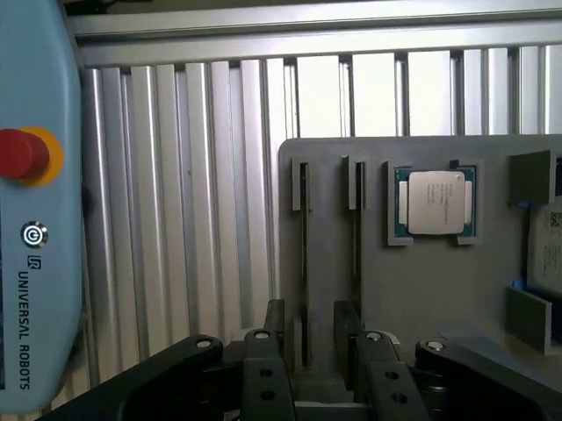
Does the processor chip seen at [435, 192] stretch wider than 2.1 centimeters?
1) No
2) Yes
=> 2
